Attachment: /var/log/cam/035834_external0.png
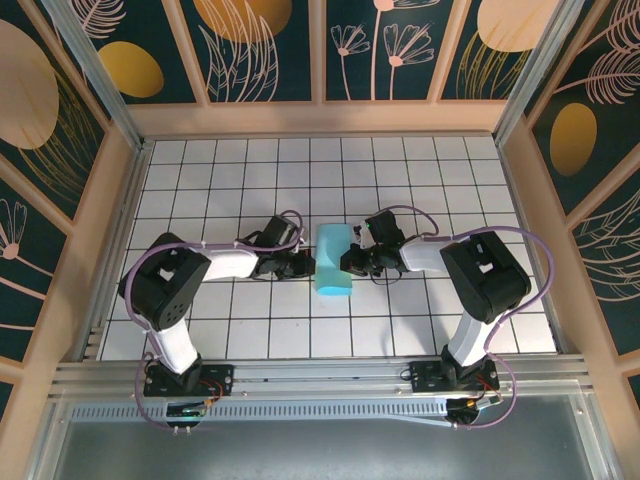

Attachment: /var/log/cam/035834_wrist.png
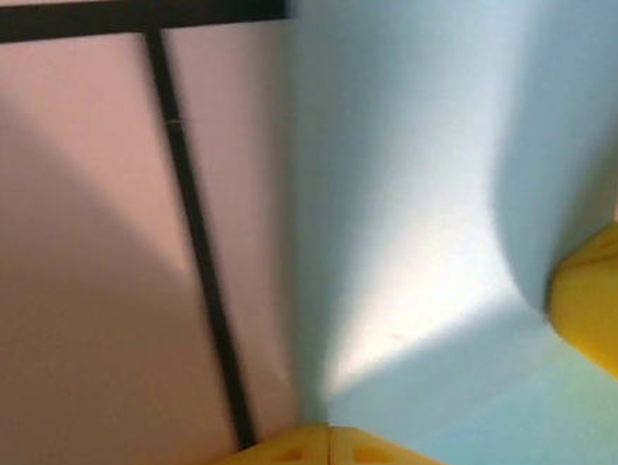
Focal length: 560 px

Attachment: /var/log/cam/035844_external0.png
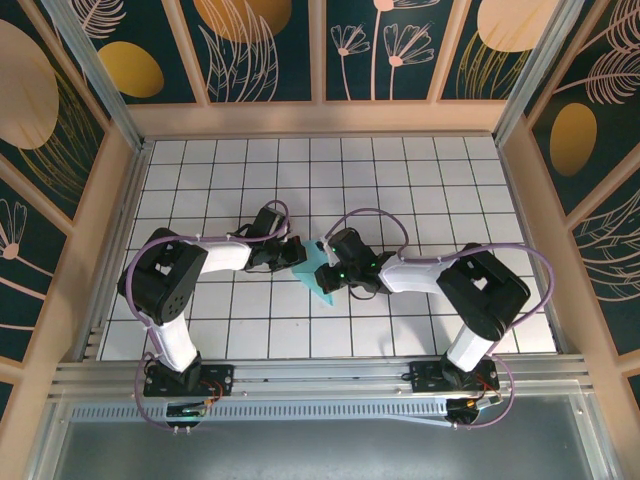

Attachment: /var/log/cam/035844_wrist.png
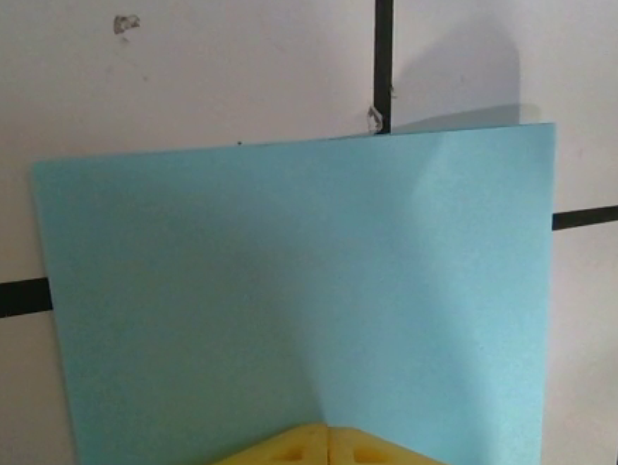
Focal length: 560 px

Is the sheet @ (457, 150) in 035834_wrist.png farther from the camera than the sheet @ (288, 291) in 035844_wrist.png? Yes.
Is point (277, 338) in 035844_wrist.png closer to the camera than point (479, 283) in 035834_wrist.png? Yes.
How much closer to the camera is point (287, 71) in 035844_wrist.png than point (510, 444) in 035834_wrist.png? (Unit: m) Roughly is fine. 0.04 metres.
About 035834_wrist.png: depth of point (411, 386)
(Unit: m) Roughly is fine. 0.11 metres.
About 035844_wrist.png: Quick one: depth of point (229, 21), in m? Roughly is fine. 0.07 metres.
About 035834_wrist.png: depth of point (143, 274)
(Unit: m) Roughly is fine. 0.07 metres.
